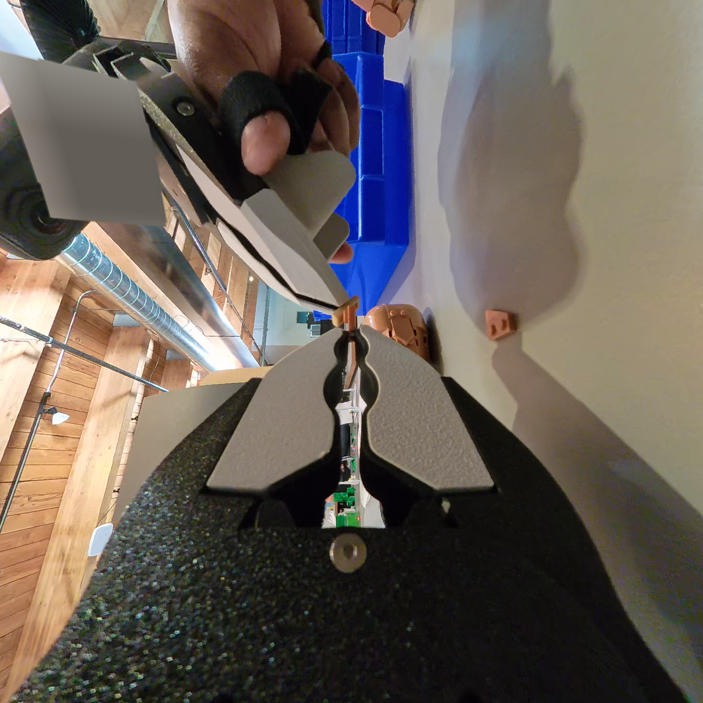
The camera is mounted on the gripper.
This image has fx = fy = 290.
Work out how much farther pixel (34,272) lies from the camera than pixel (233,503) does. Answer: 233 cm
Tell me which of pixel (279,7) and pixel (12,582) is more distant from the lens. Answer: pixel (12,582)
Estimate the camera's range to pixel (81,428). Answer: 315 cm
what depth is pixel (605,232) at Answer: 8 cm
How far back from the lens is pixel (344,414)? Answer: 200 cm
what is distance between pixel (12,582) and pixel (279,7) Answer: 421 cm
